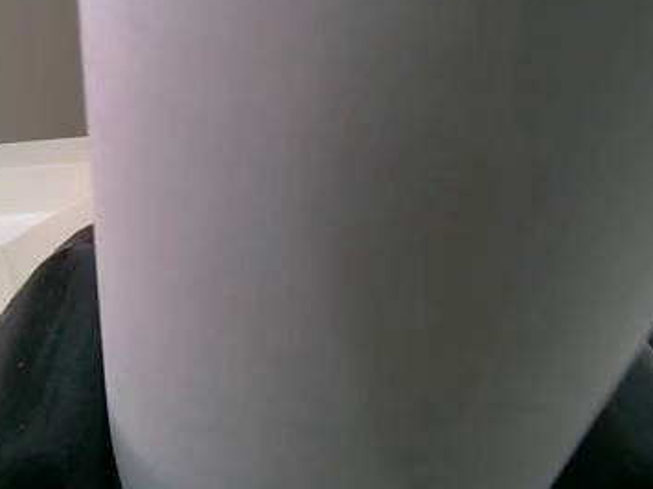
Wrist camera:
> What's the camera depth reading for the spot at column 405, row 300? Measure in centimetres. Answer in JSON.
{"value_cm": 5.6}
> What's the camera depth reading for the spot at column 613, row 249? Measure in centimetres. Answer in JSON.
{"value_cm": 5.8}
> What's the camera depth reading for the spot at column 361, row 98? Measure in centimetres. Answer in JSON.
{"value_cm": 4.6}
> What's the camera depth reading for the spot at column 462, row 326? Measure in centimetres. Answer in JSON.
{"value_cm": 5.8}
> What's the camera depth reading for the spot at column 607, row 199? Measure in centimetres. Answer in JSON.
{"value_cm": 5.4}
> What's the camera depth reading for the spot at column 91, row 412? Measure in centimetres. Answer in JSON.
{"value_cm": 6.0}
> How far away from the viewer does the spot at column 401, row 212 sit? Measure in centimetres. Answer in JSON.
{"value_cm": 5.1}
